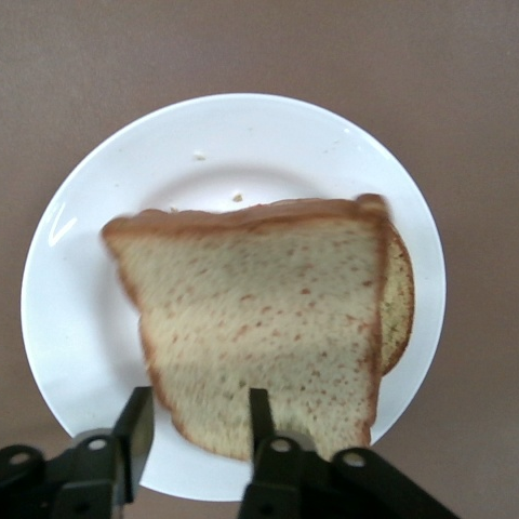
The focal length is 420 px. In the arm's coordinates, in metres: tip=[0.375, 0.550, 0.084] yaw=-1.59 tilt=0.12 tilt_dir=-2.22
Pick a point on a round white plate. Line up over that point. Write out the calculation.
Round white plate: pixel (208, 142)
Where the gripper would land: (201, 388)
Gap right in the picture ≈ 0.008 m
Gap up in the picture ≈ 0.109 m
Picture right, in the arm's axes = (cos(yaw), sin(yaw)) = (cos(-1.59), sin(-1.59)) = (-0.019, -1.000)
Picture up, in the arm's axes = (-sin(yaw), cos(yaw)) = (1.000, -0.019)
Move = gap right × picture right + gap up × picture up = 0.008 × (-0.019, -1.000) + 0.109 × (1.000, -0.019) = (0.109, -0.010) m
New position = tip + move = (0.375, 0.550) + (0.109, -0.010) = (0.484, 0.540) m
Length of the move = √(0.109² + (-0.010)²) = 0.109 m
Lined up already (within 0.02 m)? 0.109 ≥ 0.02, so no
